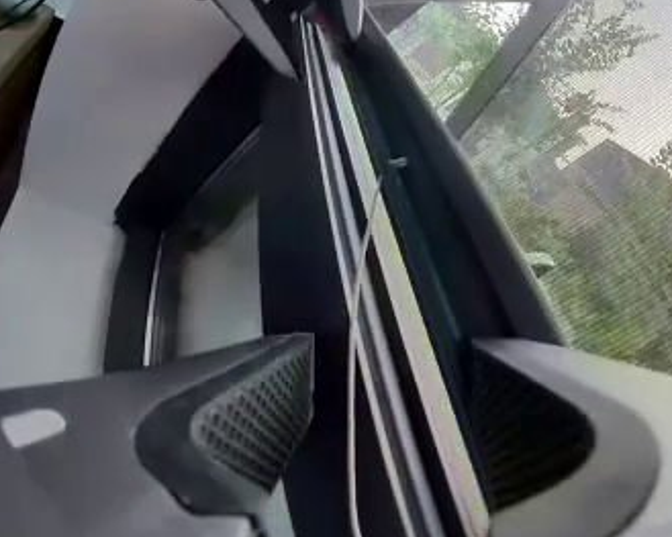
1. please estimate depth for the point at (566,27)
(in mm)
311 millimetres
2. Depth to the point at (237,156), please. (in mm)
547 millimetres
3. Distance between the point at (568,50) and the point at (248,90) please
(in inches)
20.7 inches
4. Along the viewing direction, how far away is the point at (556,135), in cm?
36.7 centimetres
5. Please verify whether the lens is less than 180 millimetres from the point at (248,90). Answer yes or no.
no
